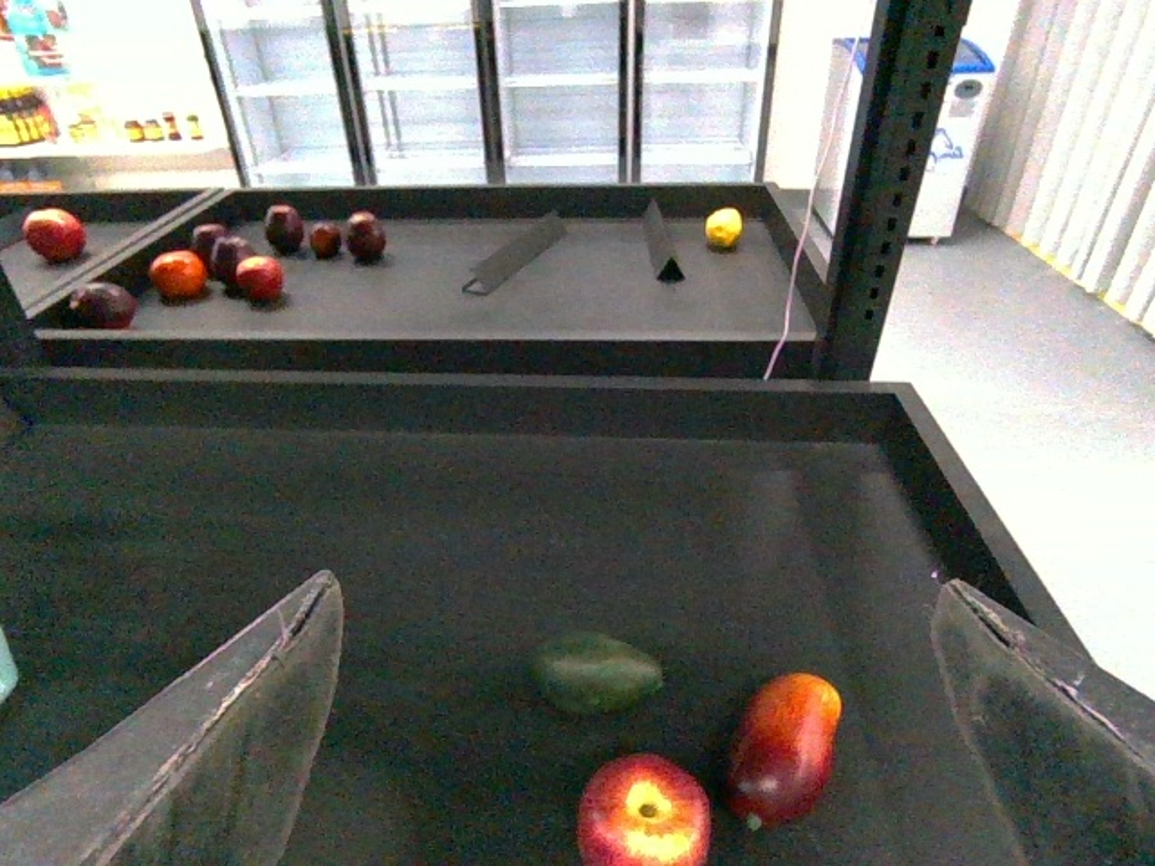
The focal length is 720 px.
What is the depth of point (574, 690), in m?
0.518
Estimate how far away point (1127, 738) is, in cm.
6.9
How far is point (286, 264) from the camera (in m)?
1.427
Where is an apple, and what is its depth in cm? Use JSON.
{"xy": [643, 812], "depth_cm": 41.9}
